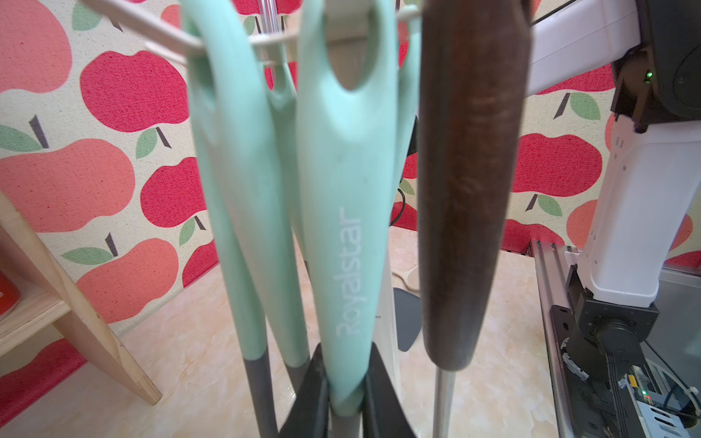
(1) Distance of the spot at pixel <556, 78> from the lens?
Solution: approximately 21.5 centimetres
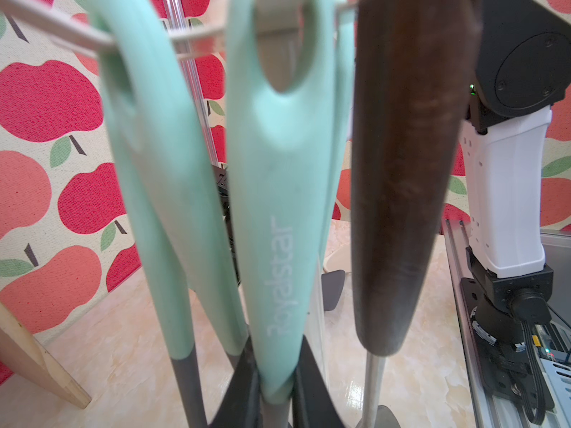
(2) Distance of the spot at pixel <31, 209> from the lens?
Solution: approximately 43.4 centimetres
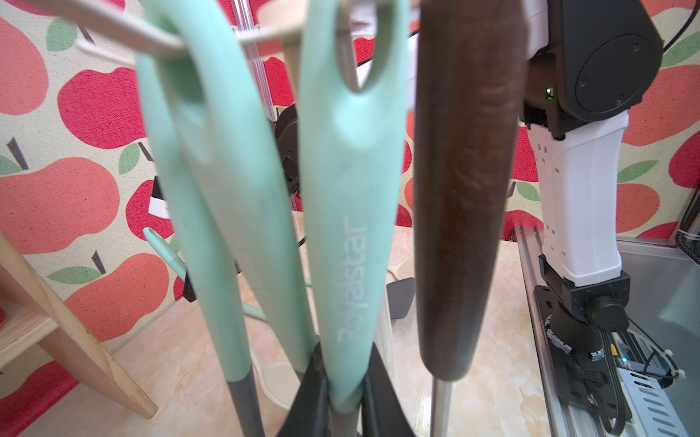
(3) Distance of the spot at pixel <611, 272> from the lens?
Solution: approximately 26.9 centimetres
